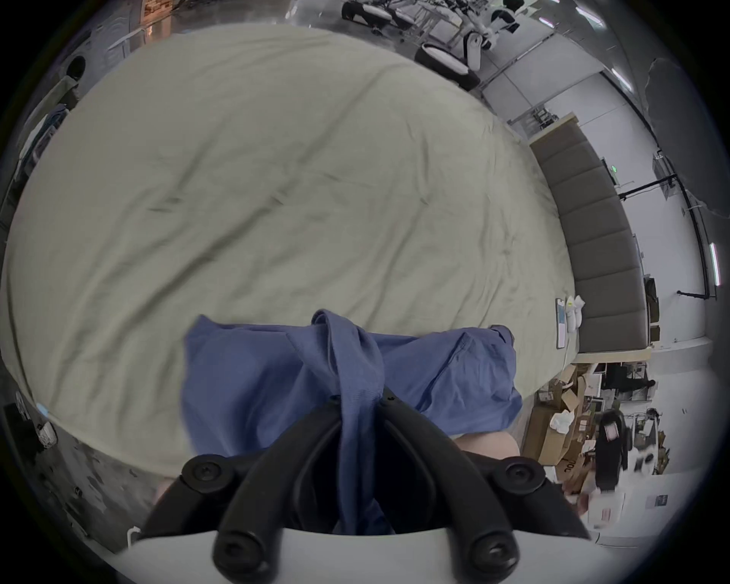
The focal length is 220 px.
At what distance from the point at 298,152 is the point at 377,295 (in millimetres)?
219

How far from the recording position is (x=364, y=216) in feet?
0.868

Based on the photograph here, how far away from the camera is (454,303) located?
305 millimetres

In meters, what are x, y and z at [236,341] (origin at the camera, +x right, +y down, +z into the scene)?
(-0.119, 0.045, 0.175)

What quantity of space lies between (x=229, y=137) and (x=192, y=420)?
33.3 cm

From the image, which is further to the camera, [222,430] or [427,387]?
[427,387]

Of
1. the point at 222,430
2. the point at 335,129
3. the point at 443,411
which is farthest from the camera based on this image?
the point at 335,129

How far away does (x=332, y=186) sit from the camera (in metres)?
0.253

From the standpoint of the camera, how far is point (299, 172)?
0.781ft

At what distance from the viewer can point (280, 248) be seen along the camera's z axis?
21.6 cm

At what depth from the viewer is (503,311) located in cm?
36.4

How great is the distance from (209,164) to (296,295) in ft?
0.675

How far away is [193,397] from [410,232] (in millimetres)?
317

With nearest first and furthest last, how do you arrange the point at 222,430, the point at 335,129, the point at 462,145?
the point at 222,430 → the point at 335,129 → the point at 462,145

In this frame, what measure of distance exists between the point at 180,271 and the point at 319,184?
0.193 m

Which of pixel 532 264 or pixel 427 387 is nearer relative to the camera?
pixel 427 387

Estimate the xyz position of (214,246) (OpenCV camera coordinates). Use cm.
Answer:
(-15.7, -4.8, 18.6)

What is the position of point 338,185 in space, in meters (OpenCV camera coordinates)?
(-0.034, -0.140, 0.258)

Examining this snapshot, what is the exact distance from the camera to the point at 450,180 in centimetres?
36.0

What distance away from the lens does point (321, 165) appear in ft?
0.827

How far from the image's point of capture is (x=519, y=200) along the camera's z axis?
19.81 inches

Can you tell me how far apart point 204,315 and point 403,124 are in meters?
0.459

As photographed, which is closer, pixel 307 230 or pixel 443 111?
pixel 307 230
